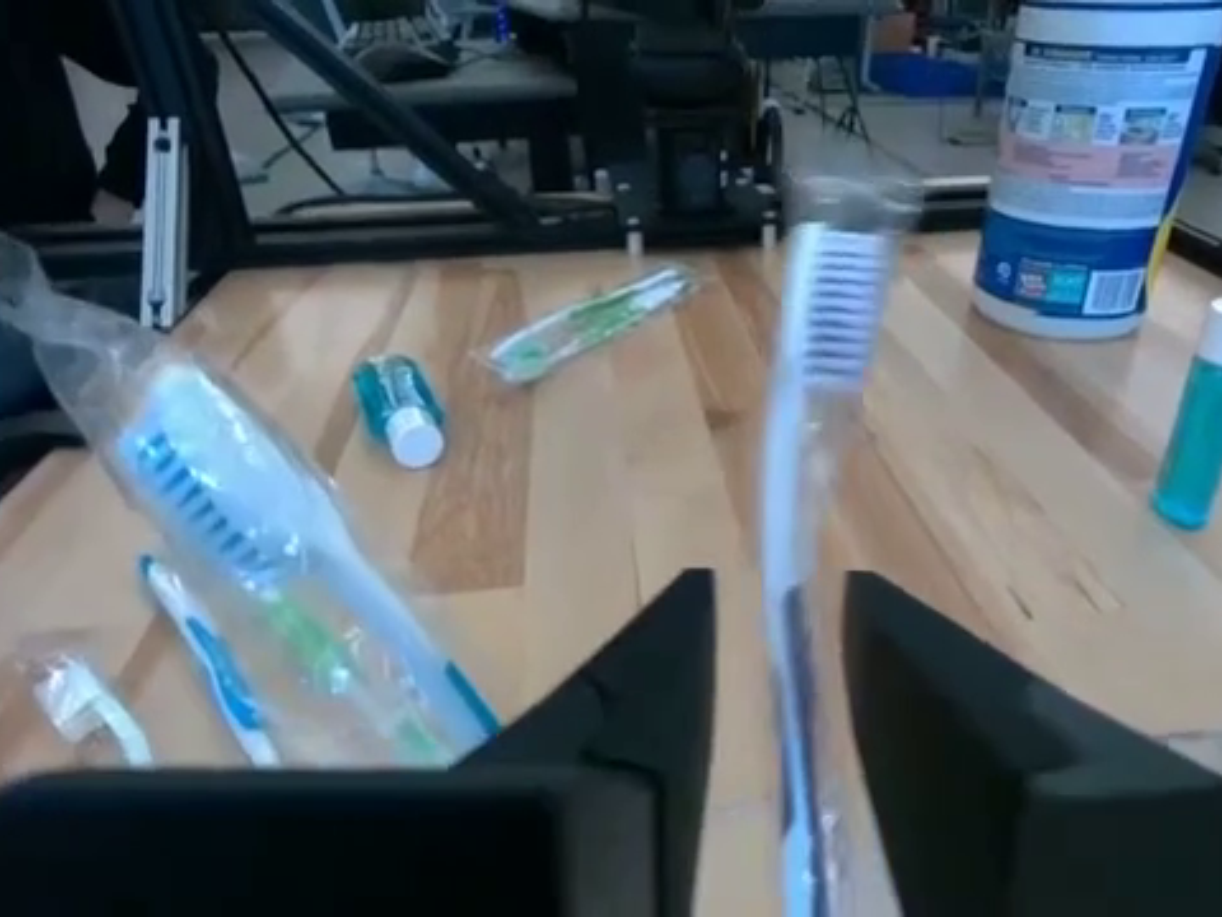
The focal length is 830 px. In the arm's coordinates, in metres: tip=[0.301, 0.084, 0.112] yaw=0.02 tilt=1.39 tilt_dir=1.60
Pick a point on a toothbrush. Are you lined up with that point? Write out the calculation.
Toothbrush: pixel (232, 696)
Going straight down, the gripper lands: below the image
Gap right in the image ≈ -0.164 m
Gap up in the image ≈ 0.103 m
Image right, in the arm's axes = (cos(yaw), sin(yaw)) = (cos(0.02), sin(0.02)) = (1.000, 0.020)
Image up, in the arm's axes = (-sin(yaw), cos(yaw)) = (-0.020, 1.000)
Move = gap right × image right + gap up × image up = -0.164 × (1.000, 0.020) + 0.103 × (-0.020, 1.000) = (-0.166, 0.100) m
New position = tip + move = (0.301, 0.084) + (-0.166, 0.100) = (0.135, 0.184) m
Distance to move = √((-0.166)² + 0.100²) = 0.194 m
Lined up (within 0.02 m)? 0.194 ≥ 0.02, so no
